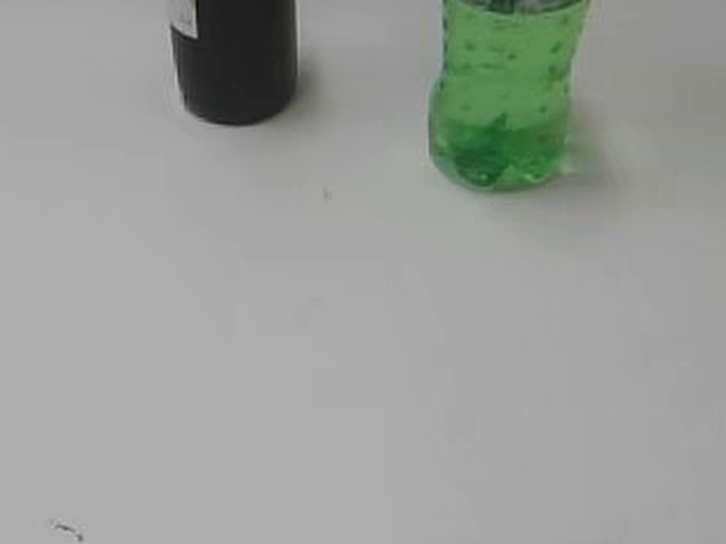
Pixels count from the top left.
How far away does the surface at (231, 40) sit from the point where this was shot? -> 49.0 centimetres.
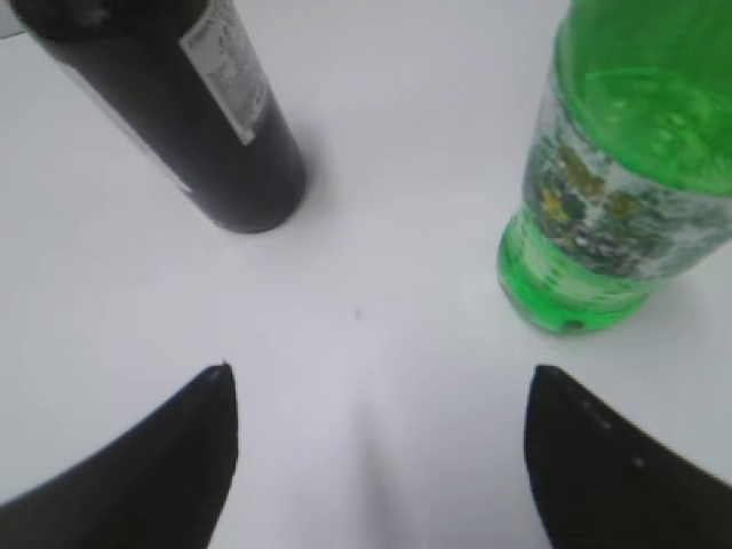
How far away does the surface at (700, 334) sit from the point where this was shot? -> 22.5 centimetres.
